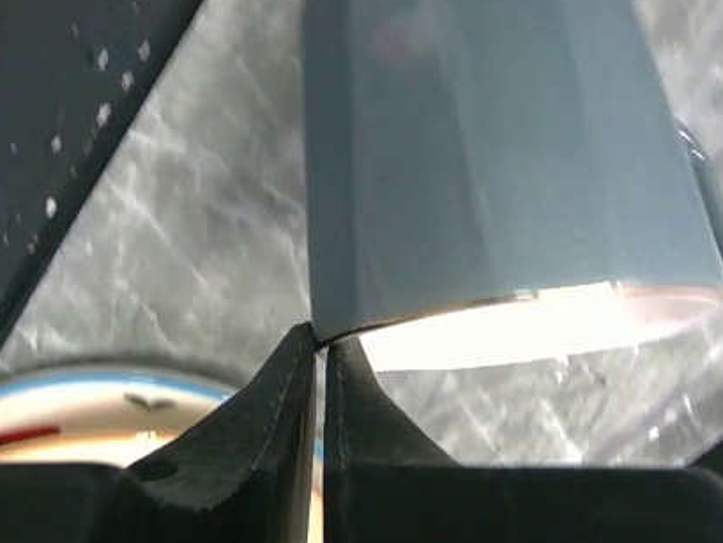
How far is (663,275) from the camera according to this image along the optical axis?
0.12 m

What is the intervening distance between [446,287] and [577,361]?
0.626ft

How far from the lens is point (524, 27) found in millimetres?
125

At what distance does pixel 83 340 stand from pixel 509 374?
0.551ft

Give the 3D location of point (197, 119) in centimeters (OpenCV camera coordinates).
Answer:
(-5.2, -4.8, 21.8)

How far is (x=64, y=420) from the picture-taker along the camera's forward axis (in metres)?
0.24

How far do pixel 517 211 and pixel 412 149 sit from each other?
0.075 feet

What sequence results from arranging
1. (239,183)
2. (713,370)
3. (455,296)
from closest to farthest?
1. (455,296)
2. (239,183)
3. (713,370)

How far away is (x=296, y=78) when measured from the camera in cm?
21.4

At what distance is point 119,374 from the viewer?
246mm

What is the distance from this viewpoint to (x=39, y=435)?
24.3 centimetres

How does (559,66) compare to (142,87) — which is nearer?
(559,66)

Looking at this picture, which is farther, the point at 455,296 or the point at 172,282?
the point at 172,282

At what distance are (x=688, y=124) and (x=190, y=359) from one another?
198 millimetres

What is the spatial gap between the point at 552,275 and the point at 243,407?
5.2cm

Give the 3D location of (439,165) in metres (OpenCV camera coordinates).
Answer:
(0.013, -0.018, 0.121)

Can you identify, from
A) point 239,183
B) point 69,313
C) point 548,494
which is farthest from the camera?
point 69,313

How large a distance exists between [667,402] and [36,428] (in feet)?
0.83

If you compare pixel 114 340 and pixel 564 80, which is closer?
pixel 564 80

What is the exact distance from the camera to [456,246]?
116 millimetres

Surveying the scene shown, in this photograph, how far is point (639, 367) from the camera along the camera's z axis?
0.29 m

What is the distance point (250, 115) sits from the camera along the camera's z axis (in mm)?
219

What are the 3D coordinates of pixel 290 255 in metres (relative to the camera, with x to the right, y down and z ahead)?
(-0.025, -0.006, 0.247)
